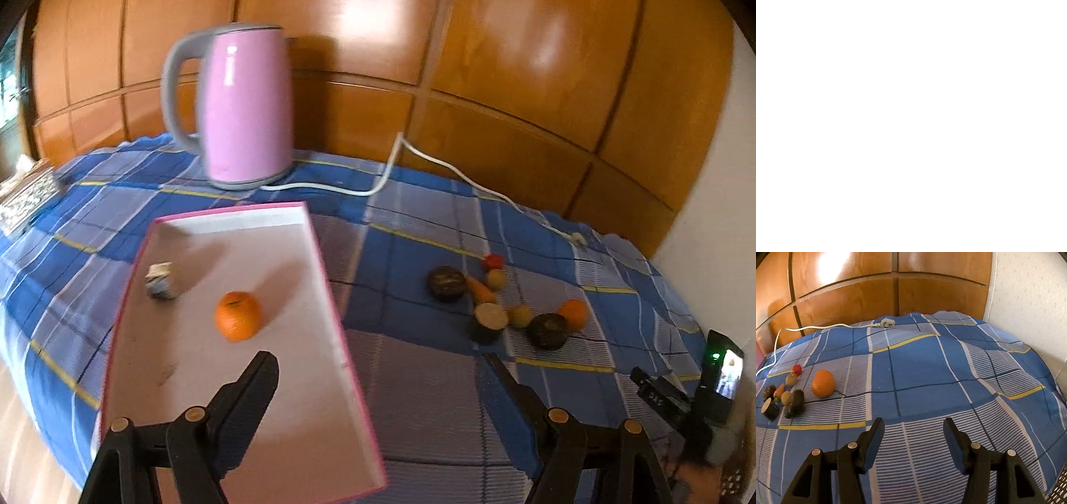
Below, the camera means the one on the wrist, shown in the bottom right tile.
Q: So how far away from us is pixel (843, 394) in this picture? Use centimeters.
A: Around 17.0cm
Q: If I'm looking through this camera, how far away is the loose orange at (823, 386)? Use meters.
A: Around 0.148m
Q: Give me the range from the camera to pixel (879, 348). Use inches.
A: Around 9.9in
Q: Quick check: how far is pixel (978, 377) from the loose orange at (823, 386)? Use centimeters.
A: Around 23.9cm
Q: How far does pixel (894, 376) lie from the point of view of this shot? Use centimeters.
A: Around 19.6cm
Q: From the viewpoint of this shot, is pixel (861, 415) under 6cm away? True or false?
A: False
